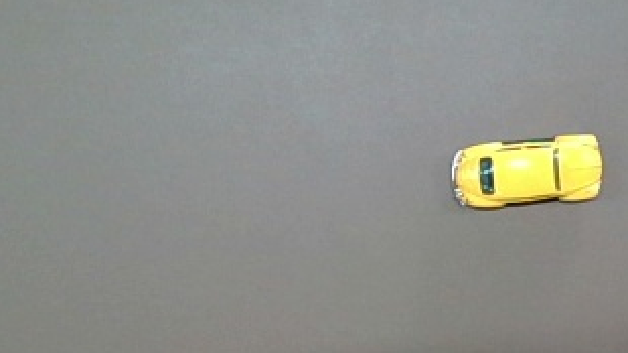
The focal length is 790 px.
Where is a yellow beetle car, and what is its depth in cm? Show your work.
Pixel: (537, 169)
Endpoints: (451, 177), (601, 165)
Size in pixels = √((601 − 451)² + (177 − 165)²) = 150 px
Actual size ≈ 10.8 cm
Depth = focal length × actual size ÷ size in pixels = 790 × 10.8 ÷ 150 = 56.9 cm
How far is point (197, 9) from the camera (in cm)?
56.4
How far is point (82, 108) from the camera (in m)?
0.573
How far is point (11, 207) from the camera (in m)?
0.583
